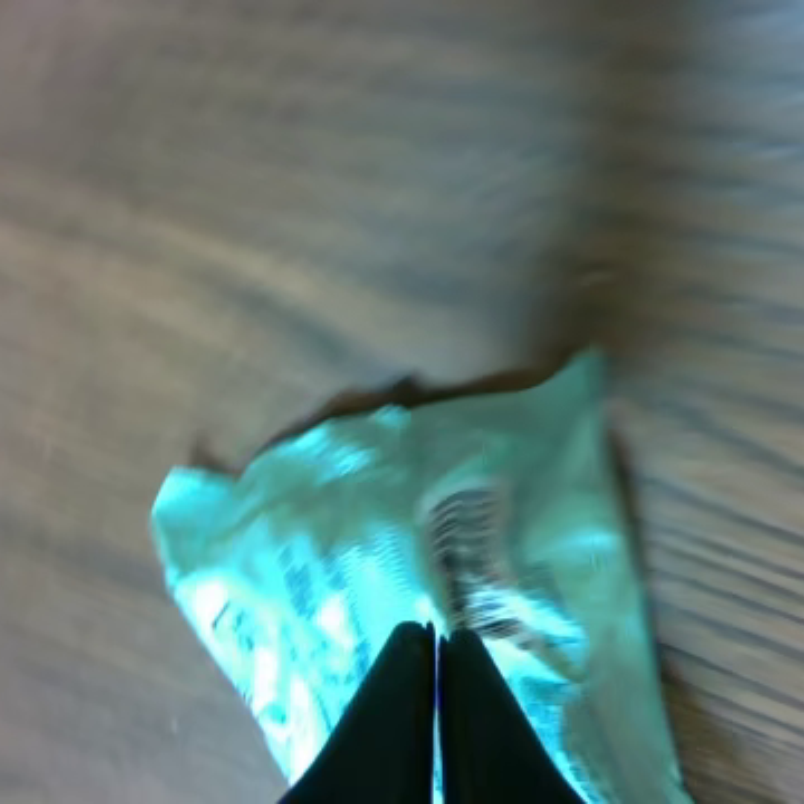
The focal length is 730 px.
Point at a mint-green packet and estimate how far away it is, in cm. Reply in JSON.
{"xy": [429, 512], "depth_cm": 11.7}
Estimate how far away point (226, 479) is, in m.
0.13
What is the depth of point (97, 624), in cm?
16.0
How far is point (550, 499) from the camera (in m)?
0.12
